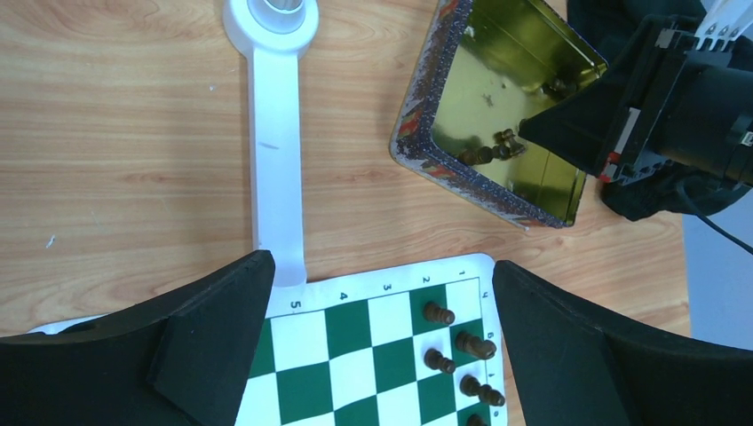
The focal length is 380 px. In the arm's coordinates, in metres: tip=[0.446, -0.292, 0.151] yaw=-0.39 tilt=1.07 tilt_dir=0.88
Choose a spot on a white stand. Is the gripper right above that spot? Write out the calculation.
White stand: at (270, 26)
Where the gripper would land: (299, 262)
Error right in the picture ~ -0.030 m
Error up in the picture ~ 0.144 m
Picture right, in the arm's axes = (cos(yaw), sin(yaw)) = (cos(-0.39), sin(-0.39)) = (0.925, -0.380)
Picture up, in the arm's axes = (-sin(yaw), cos(yaw)) = (0.380, 0.925)
Move = error right * picture right + error up * picture up = -0.030 * (0.925, -0.380) + 0.144 * (0.380, 0.925) = (0.027, 0.145) m
New position = tip + move = (0.446, -0.292) + (0.027, 0.145) = (0.473, -0.147) m
Length of the move = sqrt(0.027**2 + 0.145**2) = 0.147 m
Lined up (within 0.02 m)? 0.147 >= 0.02, so no
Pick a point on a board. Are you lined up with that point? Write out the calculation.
Board: at (341, 374)
Where the gripper would land: (299, 262)
Error right in the picture ~ 0.042 m
Error up in the picture ~ -0.081 m
Picture right, in the arm's axes = (cos(yaw), sin(yaw)) = (cos(-0.39), sin(-0.39)) = (0.925, -0.380)
Picture up, in the arm's axes = (-sin(yaw), cos(yaw)) = (0.380, 0.925)
Move = error right * picture right + error up * picture up = 0.042 * (0.925, -0.380) + (-0.081) * (0.380, 0.925) = (0.008, -0.091) m
New position = tip + move = (0.446, -0.292) + (0.008, -0.091) = (0.454, -0.383) m
Length of the move = sqrt(0.008**2 + (-0.091)**2) = 0.091 m
Lined up (within 0.02 m)? 0.091 >= 0.02, so no
